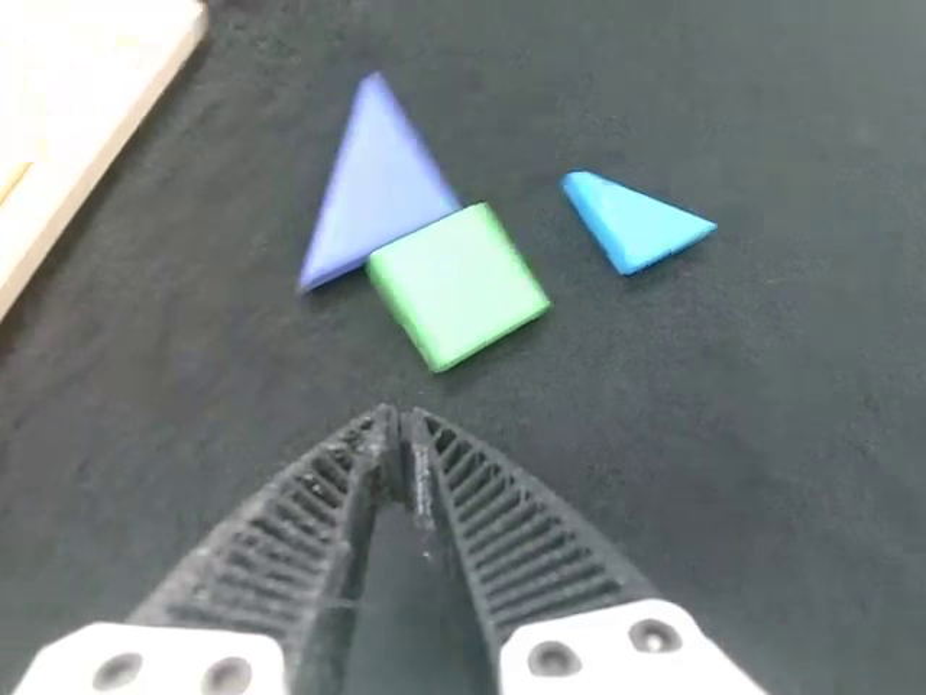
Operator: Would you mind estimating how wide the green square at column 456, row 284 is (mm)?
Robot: 38mm.
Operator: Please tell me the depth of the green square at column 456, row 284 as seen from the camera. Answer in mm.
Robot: 172mm.
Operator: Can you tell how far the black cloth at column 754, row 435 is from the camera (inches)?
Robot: 7.5in.
